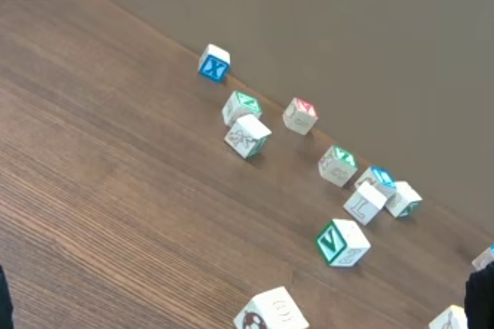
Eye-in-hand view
Quick one: fingertip distance to the ball-printed cube @ x=270, y=323 in inches? No need to be exact. Don't use digits.
=> Nine inches
